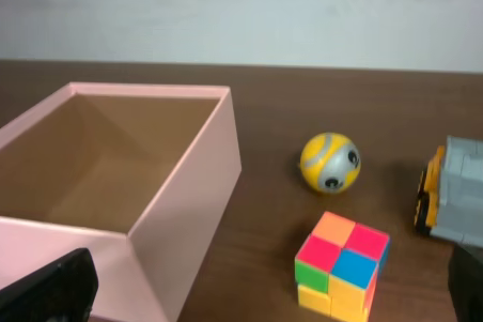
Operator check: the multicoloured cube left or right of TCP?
For alignment with the multicoloured cube, the direction of travel is right.
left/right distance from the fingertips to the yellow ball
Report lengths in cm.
To line the gripper up with the yellow ball, it needs to move 6.2 cm to the right.
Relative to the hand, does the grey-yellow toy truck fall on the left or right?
To reach the grey-yellow toy truck, the hand has to go right.
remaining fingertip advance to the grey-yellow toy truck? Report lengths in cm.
The forward distance from the fingertips along the tool axis to the grey-yellow toy truck is 13.4 cm.
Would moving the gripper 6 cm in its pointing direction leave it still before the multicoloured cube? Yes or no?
Yes
